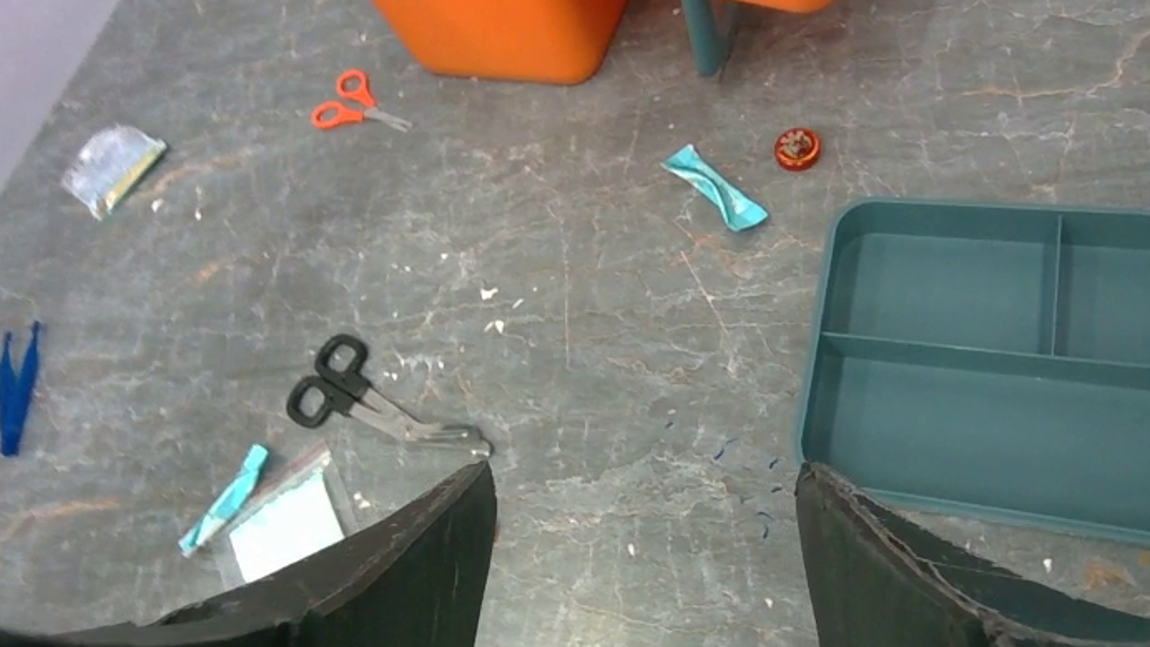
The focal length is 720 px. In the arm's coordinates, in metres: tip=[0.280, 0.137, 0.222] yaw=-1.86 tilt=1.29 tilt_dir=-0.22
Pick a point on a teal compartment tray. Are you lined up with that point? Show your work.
Teal compartment tray: at (1077, 368)
Where the gripper would land if lowered straight down: (759, 598)
Error right in the image ≈ 0.152 m
Error up in the image ≈ 0.094 m
Image right, in the arm's axes = (cos(yaw), sin(yaw)) = (cos(-1.86), sin(-1.86)) = (-0.285, -0.958)
Image up, in the arm's axes = (-sin(yaw), cos(yaw)) = (0.958, -0.285)
Move = error right · image right + error up · image up = 0.152 · (-0.285, -0.958) + 0.094 · (0.958, -0.285) = (0.047, -0.172) m
New position = tip + move = (0.280, 0.137) + (0.047, -0.172) = (0.327, -0.035) m
Length of the move = √(0.047² + (-0.172)²) = 0.178 m
Lined up (within 0.02 m)? 0.178 ≥ 0.02, so no
